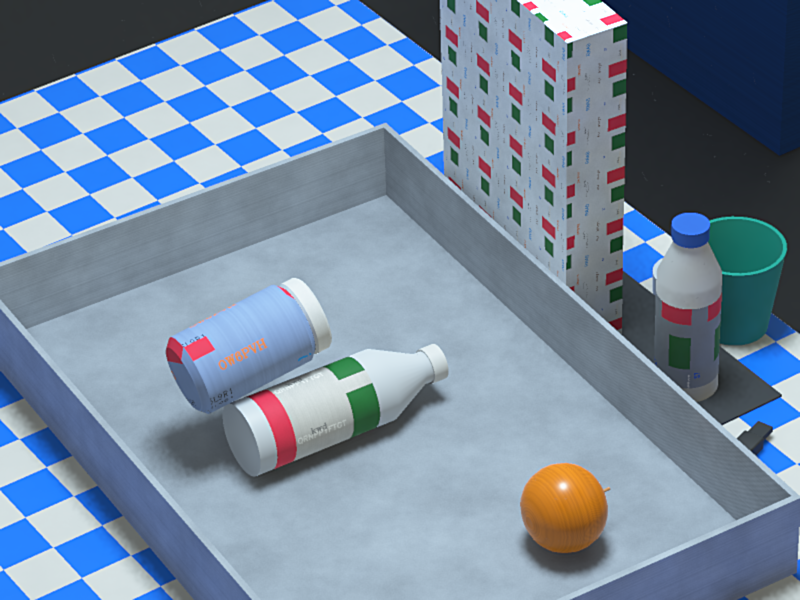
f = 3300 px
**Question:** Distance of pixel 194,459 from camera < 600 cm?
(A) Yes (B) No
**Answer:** (A) Yes

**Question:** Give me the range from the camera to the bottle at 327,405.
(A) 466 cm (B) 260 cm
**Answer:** (B) 260 cm

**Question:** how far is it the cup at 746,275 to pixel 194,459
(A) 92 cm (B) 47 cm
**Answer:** (B) 47 cm

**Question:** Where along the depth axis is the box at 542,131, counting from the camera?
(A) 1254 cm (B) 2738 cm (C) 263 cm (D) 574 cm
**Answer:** (C) 263 cm

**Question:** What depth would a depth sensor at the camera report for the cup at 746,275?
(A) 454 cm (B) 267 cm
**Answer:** (B) 267 cm

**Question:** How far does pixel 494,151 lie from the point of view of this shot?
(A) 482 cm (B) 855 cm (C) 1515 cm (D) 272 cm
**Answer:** (D) 272 cm

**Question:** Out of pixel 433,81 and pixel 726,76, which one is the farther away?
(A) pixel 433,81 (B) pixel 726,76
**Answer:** (B) pixel 726,76

